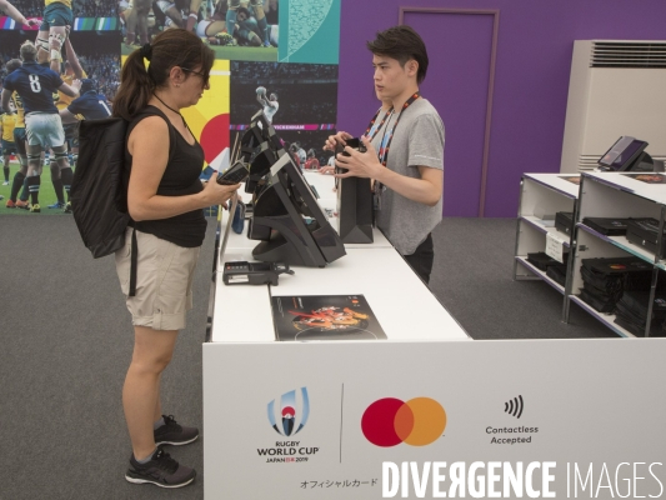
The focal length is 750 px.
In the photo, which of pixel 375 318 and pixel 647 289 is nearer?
pixel 375 318

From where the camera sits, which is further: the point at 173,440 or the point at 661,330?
the point at 661,330

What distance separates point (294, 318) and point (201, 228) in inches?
21.1

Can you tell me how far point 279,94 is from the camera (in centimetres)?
653

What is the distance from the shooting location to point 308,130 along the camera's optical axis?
6640mm

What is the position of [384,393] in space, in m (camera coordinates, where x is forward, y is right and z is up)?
(1.90, 0.13, -0.36)

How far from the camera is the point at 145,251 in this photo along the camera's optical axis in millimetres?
2279

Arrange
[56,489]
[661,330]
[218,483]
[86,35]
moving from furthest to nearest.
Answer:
[86,35] → [661,330] → [56,489] → [218,483]

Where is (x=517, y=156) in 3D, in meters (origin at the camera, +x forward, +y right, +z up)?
(6.85, 1.70, 0.85)

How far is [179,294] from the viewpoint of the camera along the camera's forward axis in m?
2.36

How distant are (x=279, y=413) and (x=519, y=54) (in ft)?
18.0

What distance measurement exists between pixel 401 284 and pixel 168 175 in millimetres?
814

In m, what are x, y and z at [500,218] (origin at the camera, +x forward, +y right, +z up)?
(6.97, 1.56, 0.30)

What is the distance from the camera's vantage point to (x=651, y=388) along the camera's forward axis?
194 centimetres

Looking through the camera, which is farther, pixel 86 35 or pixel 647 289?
pixel 86 35

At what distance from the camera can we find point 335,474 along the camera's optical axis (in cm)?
194

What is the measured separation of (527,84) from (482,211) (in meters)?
1.21

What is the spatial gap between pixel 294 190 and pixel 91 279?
278cm

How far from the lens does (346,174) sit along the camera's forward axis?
2.69m

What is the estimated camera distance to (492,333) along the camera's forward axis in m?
4.17

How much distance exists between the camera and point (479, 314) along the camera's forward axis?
4.49 meters

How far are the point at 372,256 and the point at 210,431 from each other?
1.05 m

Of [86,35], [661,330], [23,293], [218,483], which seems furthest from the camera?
[86,35]
